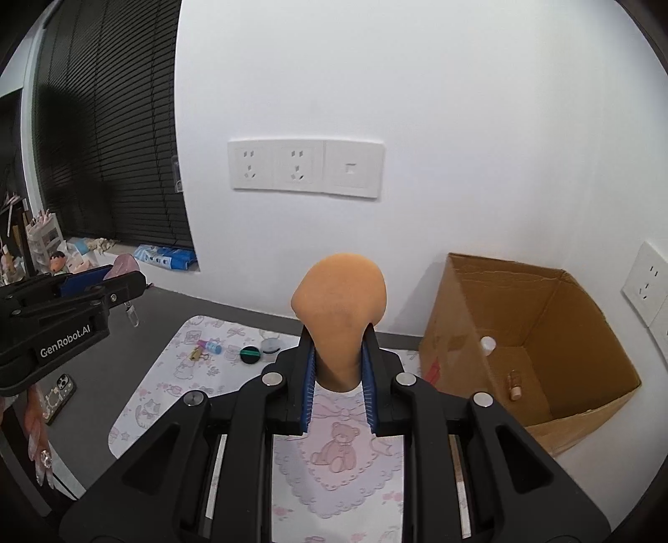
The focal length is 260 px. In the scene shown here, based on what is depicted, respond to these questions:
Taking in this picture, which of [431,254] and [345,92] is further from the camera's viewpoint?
[431,254]

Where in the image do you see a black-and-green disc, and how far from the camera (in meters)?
(249,355), 0.457 meters

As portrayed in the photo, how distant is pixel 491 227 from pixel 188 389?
613mm

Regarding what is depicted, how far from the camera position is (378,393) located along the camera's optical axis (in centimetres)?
7.2

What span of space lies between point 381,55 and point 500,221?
0.322 meters

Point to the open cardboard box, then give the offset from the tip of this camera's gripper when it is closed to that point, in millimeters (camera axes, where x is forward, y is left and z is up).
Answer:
[539, 334], offset (279, -434, -114)

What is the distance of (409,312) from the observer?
49.8 cm

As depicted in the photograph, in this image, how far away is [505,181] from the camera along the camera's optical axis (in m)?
0.329

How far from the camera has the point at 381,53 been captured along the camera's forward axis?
26.8cm

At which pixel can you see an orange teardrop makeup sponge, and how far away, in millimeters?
[339, 307], 113 millimeters

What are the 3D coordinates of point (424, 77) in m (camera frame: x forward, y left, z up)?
(0.278, -0.125, 0.263)

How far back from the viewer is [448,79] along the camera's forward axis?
271 mm

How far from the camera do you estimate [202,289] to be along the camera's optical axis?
1.916 feet

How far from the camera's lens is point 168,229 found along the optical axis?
56.1cm

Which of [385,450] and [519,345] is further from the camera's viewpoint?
[519,345]

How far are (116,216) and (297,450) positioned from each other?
2.666ft

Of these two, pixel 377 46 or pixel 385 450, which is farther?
pixel 385 450

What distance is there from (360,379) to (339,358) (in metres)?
0.017

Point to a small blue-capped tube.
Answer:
(210, 346)

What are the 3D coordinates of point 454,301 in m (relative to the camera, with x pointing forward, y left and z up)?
(0.323, -0.161, -0.051)

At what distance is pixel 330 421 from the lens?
36.3 cm

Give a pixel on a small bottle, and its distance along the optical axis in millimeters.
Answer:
(514, 386), 358 millimeters

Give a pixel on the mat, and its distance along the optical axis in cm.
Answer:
[167,397], 35.6 cm
